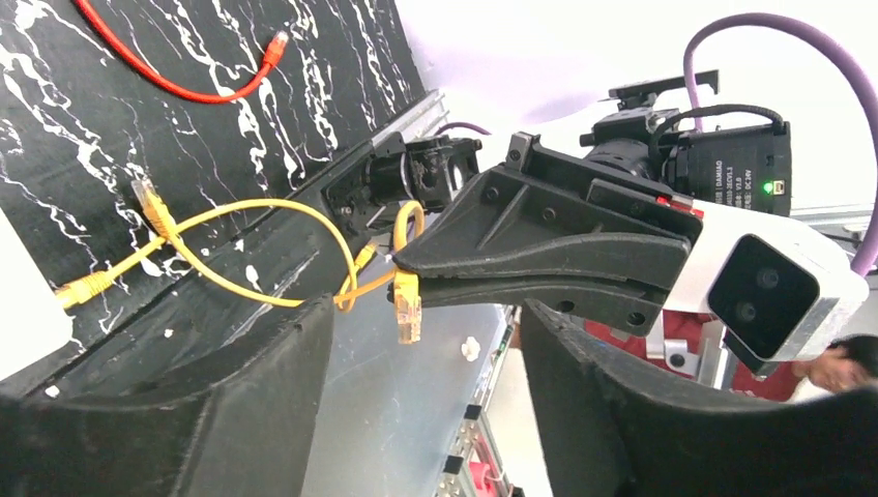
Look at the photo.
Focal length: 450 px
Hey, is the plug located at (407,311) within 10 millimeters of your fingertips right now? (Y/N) N
